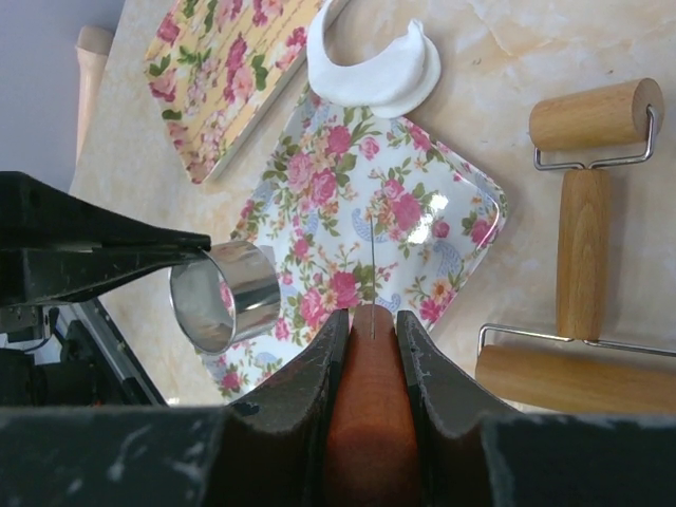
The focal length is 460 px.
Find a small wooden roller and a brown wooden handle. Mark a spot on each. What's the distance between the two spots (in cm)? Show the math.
Small wooden roller: pixel (592, 118), depth ≈ 22.6 cm
Brown wooden handle: pixel (583, 245), depth ≈ 23.7 cm
Offset across the image ≈ 6.3 cm
Depth offset = 23.7 - 22.6 = 1.1 cm
Distance = sqrt(offset across the image^2 + depth offset^2) = sqrt(6.3^2 + 1.1^2) = 6.4 cm
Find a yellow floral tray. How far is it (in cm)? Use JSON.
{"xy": [225, 55], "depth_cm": 46.4}
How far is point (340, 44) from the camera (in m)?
0.382
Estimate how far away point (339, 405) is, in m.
0.080
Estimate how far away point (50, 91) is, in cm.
65.4
